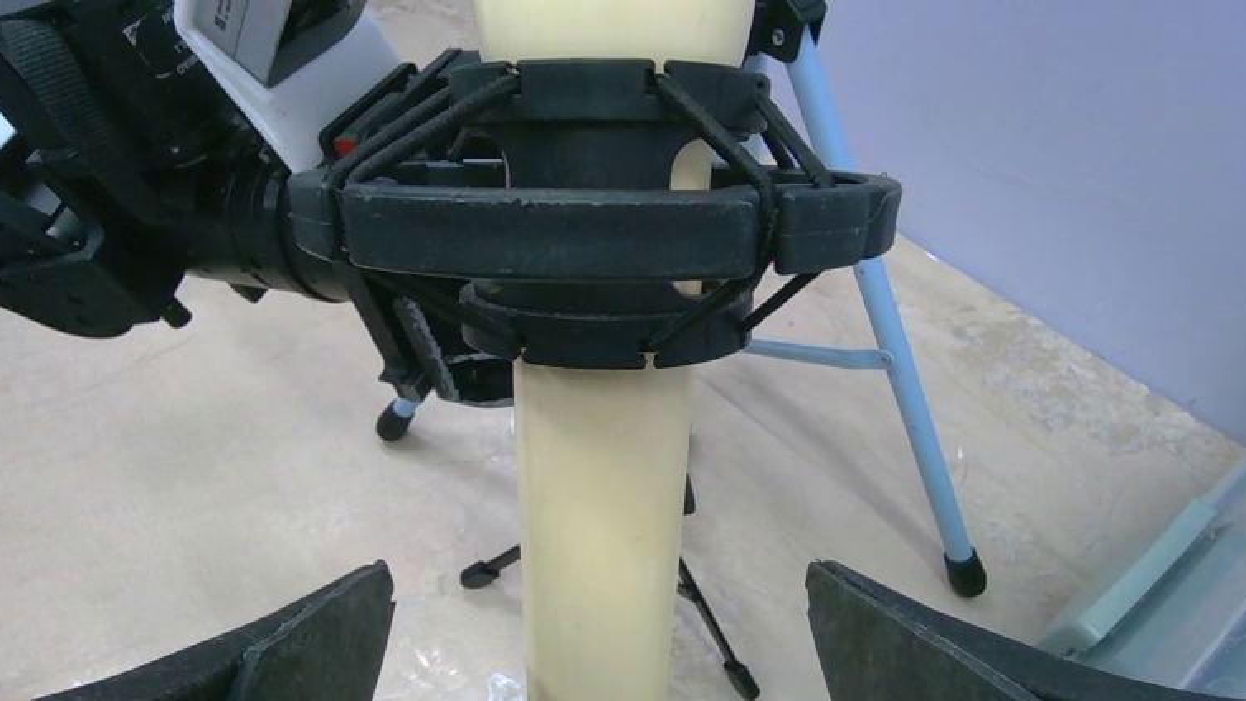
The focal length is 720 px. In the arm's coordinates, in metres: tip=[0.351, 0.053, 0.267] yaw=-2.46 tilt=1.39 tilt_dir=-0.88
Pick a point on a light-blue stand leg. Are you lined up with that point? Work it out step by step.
Light-blue stand leg: at (891, 359)
Spot straight below the gripper: below the image
Gap right in the image: about 0.138 m
Gap up in the image: about 0.165 m
Image right, in the arm's axes = (cos(yaw), sin(yaw)) = (cos(-2.46), sin(-2.46)) = (-0.777, -0.630)
Image up, in the arm's axes = (-sin(yaw), cos(yaw)) = (0.630, -0.777)
Move = gap right * image right + gap up * image up = 0.138 * (-0.777, -0.630) + 0.165 * (0.630, -0.777) = (-0.003, -0.215) m
Target = tip + move = (0.351, 0.053) + (-0.003, -0.215) = (0.348, -0.162) m
Distance to move = sqrt((-0.003)^2 + (-0.215)^2) = 0.215 m
Lined up (within 0.02 m)? 0.215 >= 0.02, so no
